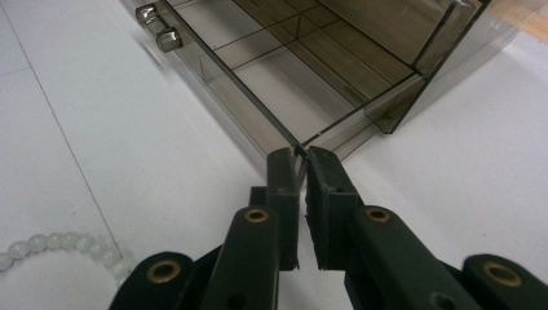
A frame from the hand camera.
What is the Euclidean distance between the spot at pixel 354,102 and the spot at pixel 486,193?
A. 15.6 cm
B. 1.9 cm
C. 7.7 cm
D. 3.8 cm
C
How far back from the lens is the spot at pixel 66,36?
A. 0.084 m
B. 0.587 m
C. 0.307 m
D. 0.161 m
D
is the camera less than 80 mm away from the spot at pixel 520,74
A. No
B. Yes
A
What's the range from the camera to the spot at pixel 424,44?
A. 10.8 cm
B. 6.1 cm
A
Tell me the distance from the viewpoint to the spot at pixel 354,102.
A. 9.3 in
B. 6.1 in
B
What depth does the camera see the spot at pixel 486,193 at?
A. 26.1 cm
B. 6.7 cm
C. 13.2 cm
C
